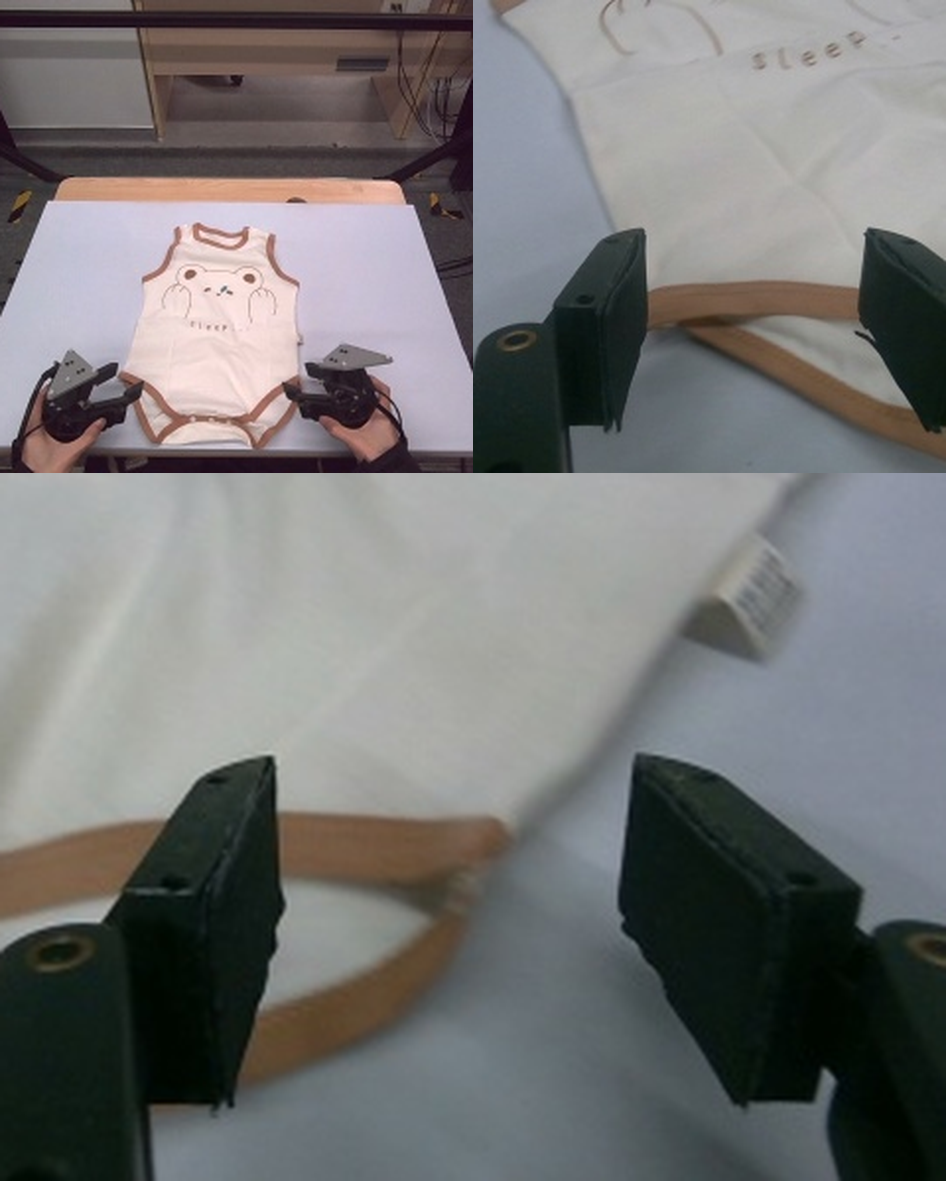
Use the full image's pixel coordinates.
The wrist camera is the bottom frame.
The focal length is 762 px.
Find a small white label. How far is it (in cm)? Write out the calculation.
Pixel: (748, 597)
Edge pixels: (719, 584), (787, 624)
Apparent span = sqrt((787 - 719)**2 + (624 - 584)**2) = 79 px
Physical span ~ 1.6 cm
Distance = focal length * physical span / apparent span = 762 * 1.6 / 79 = 15.4 cm
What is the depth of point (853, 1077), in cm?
6.6
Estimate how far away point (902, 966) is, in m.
0.062
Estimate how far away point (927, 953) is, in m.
0.064
